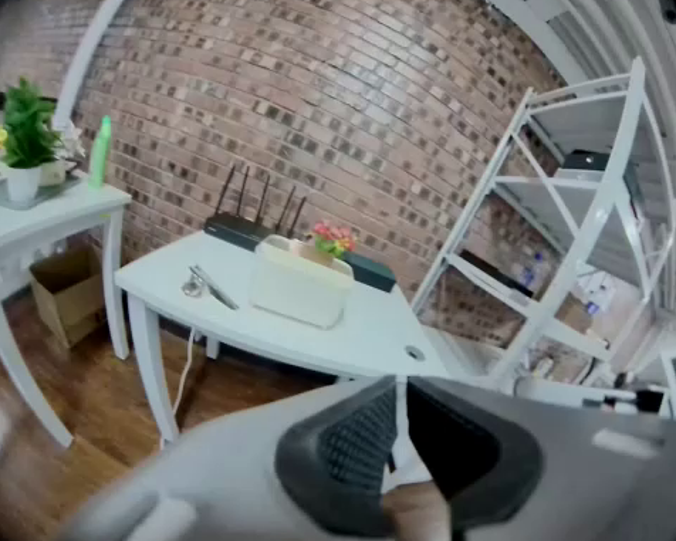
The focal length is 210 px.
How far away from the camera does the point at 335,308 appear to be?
45.4cm

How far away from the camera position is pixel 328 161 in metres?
0.804

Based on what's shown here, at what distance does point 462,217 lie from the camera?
2.706 feet

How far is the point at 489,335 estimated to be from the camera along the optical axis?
113.0cm

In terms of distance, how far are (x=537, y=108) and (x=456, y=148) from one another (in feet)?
1.510

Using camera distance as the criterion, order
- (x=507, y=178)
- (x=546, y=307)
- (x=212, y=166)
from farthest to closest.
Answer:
(x=212, y=166)
(x=507, y=178)
(x=546, y=307)

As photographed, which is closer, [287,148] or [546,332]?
[546,332]

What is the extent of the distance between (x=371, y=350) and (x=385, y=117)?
843 mm

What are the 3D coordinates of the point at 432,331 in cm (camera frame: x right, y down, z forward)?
(47.3, 31.8, 99.6)

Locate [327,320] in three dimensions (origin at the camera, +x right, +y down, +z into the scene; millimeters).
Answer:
(-25, 108, 468)

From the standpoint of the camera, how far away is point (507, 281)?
589 mm

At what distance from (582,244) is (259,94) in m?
1.168

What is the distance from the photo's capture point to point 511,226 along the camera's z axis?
0.873 metres

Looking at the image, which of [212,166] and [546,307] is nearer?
[546,307]

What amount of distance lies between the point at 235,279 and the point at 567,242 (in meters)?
1.519

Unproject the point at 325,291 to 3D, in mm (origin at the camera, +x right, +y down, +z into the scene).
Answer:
(-25, 42, 430)

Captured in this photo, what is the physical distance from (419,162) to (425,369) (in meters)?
0.787

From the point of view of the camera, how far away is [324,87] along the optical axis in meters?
0.696

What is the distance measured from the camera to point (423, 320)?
1068 millimetres

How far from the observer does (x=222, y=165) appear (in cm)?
80.4

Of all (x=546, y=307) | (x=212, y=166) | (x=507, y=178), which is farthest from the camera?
(x=212, y=166)

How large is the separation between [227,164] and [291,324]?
2.382 ft

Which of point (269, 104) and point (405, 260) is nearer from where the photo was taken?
point (269, 104)
